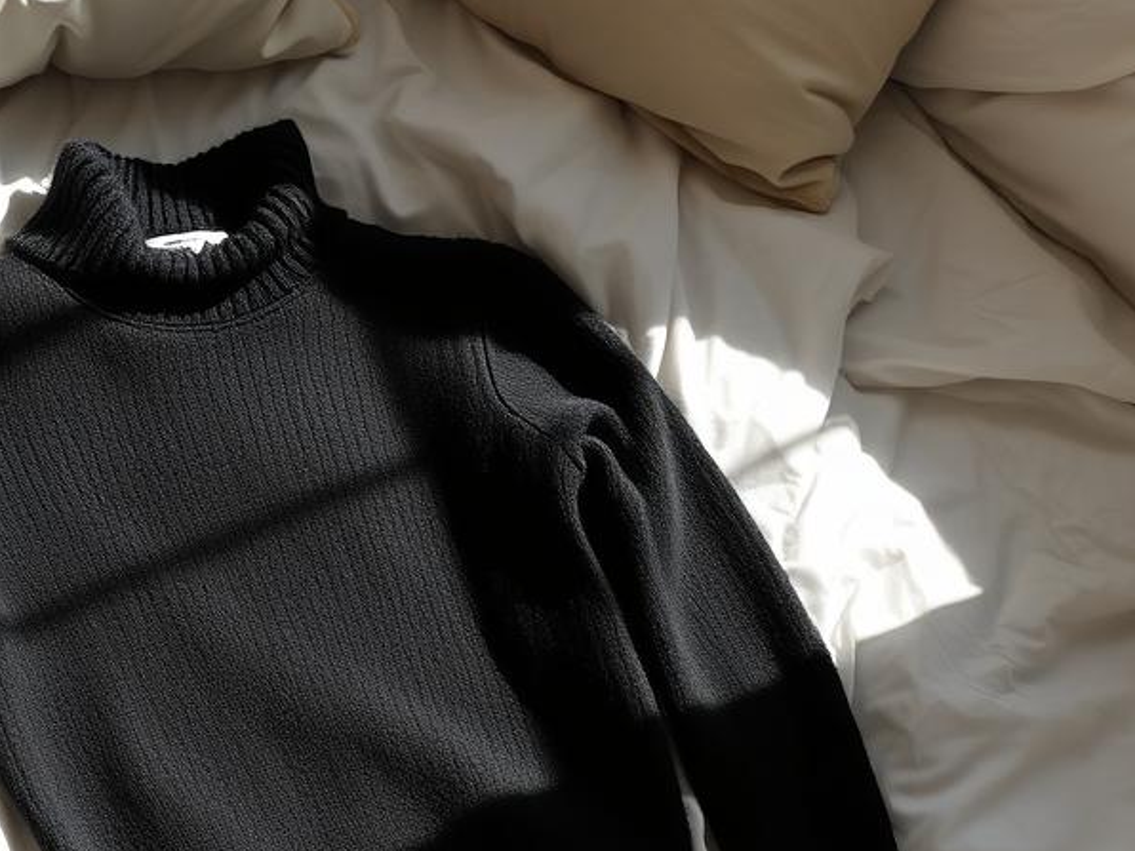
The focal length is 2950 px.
A straight line from the sweater sleeve @ (764, 749) to the ribbed knit collar @ (179, 202) would be 0.6 m long.
At its longest, the ribbed knit collar @ (179, 202) measures roughly 0.2 m.
